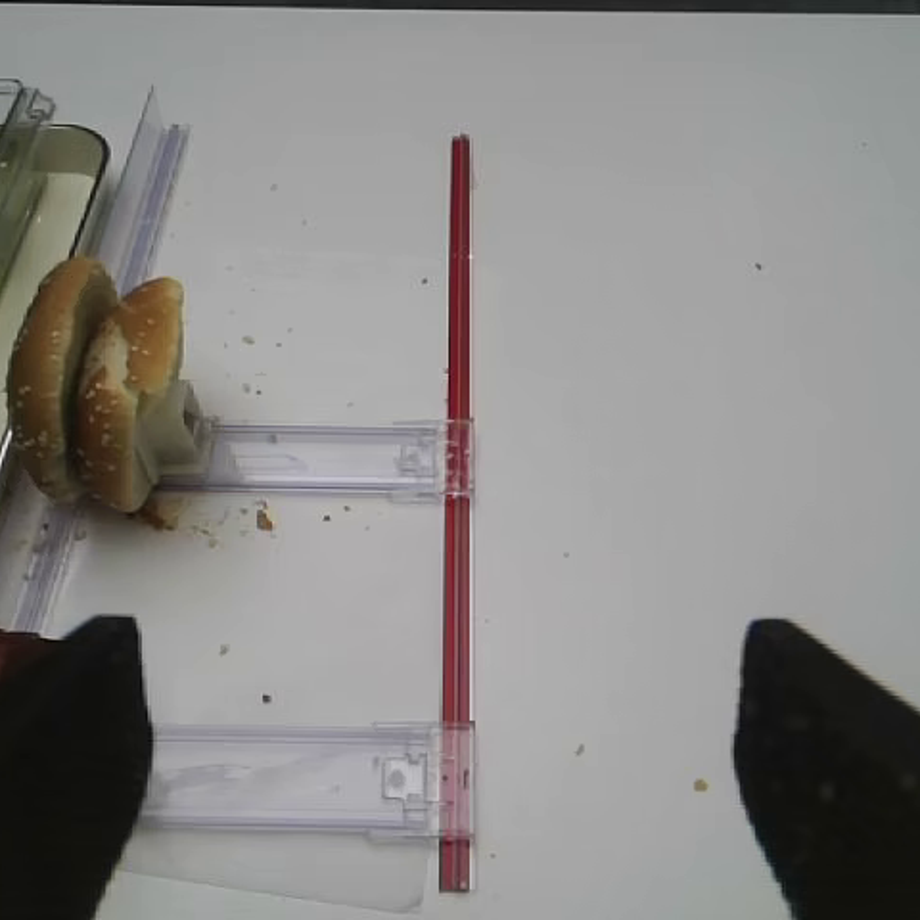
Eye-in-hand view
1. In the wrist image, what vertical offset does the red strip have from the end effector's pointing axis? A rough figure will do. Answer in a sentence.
Relative to where the jaws point in the wrist view, the red strip is 16 cm down.
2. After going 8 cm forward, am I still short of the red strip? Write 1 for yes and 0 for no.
1
